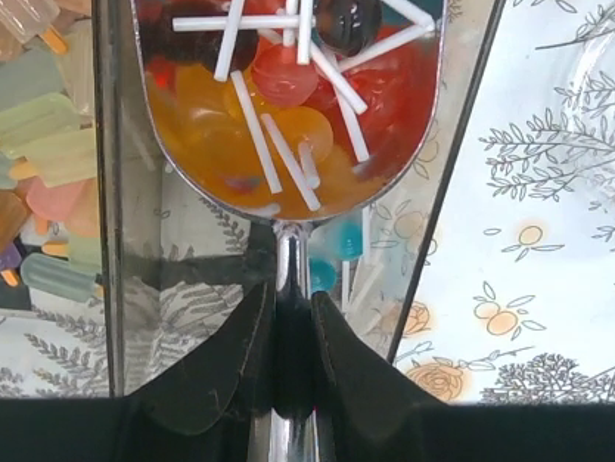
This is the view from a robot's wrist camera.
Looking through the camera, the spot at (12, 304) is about 23.0 centimeters away.
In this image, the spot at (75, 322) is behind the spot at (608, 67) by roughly 5.3 centimeters.
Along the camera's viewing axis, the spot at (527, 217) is 21.1 centimeters out.
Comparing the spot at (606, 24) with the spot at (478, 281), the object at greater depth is the spot at (478, 281).
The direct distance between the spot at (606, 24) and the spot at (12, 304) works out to 23.6 centimeters.
